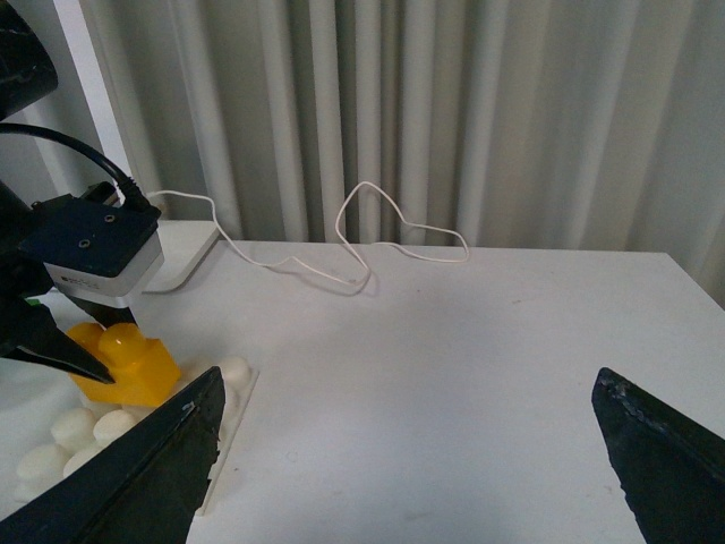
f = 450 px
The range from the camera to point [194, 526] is 27 centimetres.
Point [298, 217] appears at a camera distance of 62 centimetres.
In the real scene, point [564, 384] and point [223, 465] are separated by 27 centimetres, point to point.
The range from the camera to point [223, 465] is 31 centimetres.
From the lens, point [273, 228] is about 66 centimetres away.
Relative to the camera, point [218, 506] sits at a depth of 29 centimetres.
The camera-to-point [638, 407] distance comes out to 8 centimetres.
